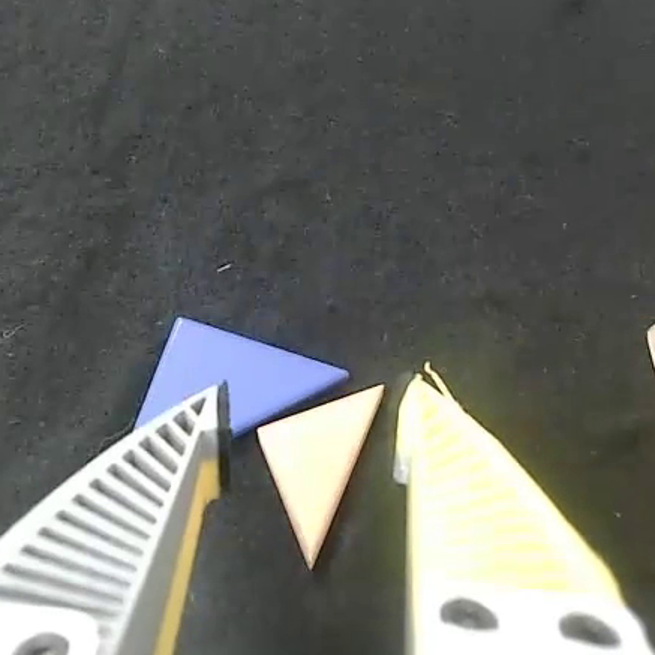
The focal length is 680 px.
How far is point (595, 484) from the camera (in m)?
0.171
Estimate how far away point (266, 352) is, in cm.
17.5
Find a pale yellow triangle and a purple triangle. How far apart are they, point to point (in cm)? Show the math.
Pale yellow triangle: pixel (314, 445), depth ≈ 16.8 cm
Purple triangle: pixel (270, 378), depth ≈ 17.3 cm
Gap in the image plane ≈ 1.9 cm
Depth gap = 17.3 - 16.8 = 0.5 cm
Distance = √(gap in the image plane² + depth gap²) = √(1.9² + 0.5²) = 2.0 cm
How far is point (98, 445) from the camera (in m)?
0.168
